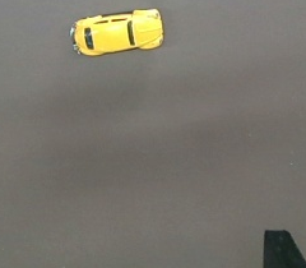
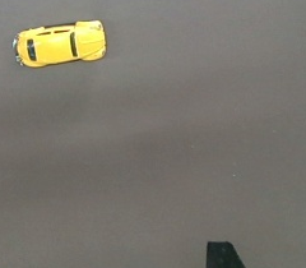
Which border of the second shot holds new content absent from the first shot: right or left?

right

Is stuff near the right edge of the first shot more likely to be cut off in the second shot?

no

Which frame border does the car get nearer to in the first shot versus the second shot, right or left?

right

